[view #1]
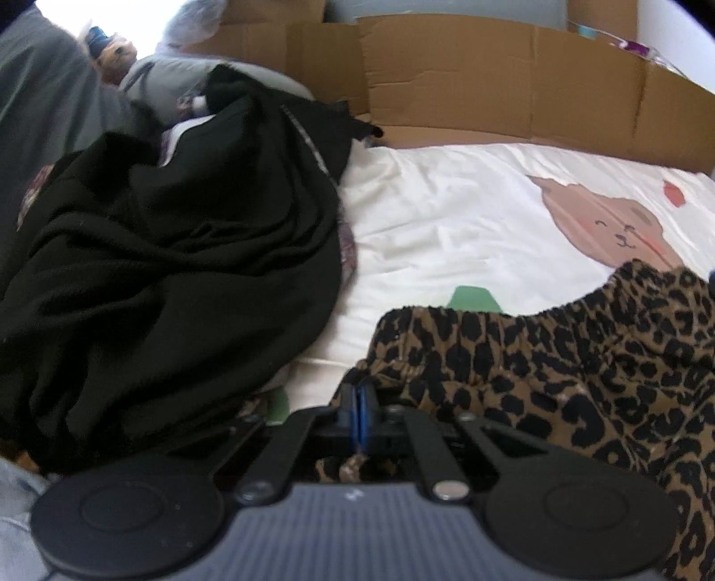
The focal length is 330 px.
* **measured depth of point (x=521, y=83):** 38 centimeters.
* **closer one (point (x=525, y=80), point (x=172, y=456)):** Point (x=172, y=456).
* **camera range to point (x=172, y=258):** 18 centimeters.
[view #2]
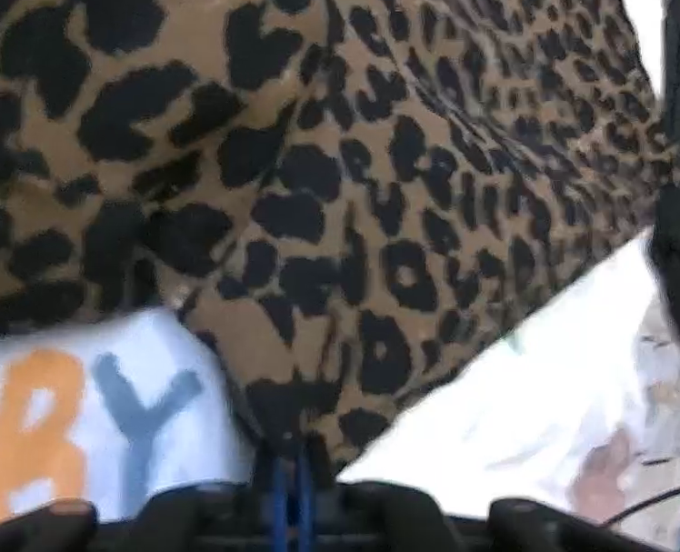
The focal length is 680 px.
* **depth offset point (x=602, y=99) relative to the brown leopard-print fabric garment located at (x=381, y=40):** 14 centimeters.
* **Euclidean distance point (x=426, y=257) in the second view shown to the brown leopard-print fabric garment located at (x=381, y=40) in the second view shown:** 7 centimeters.
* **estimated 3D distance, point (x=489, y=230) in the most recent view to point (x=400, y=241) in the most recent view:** 5 centimeters.
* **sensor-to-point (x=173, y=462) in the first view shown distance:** 6 centimeters.
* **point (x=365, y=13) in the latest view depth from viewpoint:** 20 centimeters.
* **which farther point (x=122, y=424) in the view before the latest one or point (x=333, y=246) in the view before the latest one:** Point (x=333, y=246) in the view before the latest one.
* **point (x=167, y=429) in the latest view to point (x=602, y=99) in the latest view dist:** 29 centimeters.
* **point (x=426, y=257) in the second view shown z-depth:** 21 centimeters.
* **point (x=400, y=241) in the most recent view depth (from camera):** 20 centimeters.
